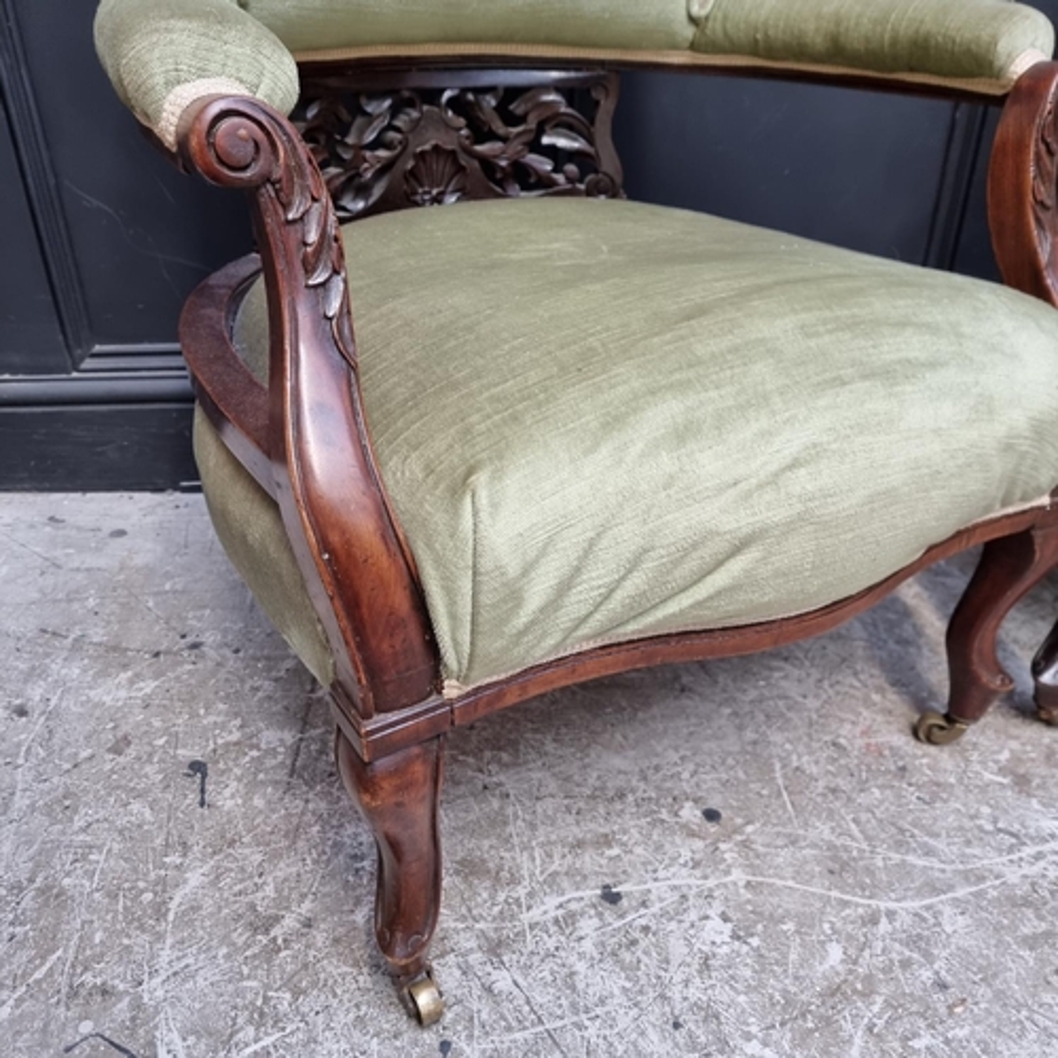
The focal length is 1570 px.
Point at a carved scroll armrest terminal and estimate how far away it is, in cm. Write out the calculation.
Location: (318, 411)
Endpoints: (242, 98), (394, 707)
Size in pixels = sqrt((394 - 242)^2 + (707 - 98)^2) = 628 px
Actual size ≈ 37.6 cm
Distance = focal length * actual size / size in pixels = 1570 * 37.6 / 628 = 94.0 cm
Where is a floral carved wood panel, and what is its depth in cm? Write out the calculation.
Location: (460, 138)
Endpoints: (307, 142), (608, 134)
Size in pixels = sqrt((608 - 307)^2 + (142 - 134)^2) = 301 px
Actual size ≈ 29.0 cm
Distance = focal length * actual size / size in pixels = 1570 * 29.0 / 301 = 151.3 cm
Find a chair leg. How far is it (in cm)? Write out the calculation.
Location: (403, 860)
Endpoints: (392, 756), (424, 1023)
Size in pixels = sqrt((424 - 392)^2 + (1023 - 756)^2) = 269 px
Actual size ≈ 18.5 cm
Distance = focal length * actual size / size in pixels = 1570 * 18.5 / 269 = 108.0 cm
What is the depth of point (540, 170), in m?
1.548
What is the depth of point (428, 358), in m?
1.046
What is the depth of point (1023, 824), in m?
1.338
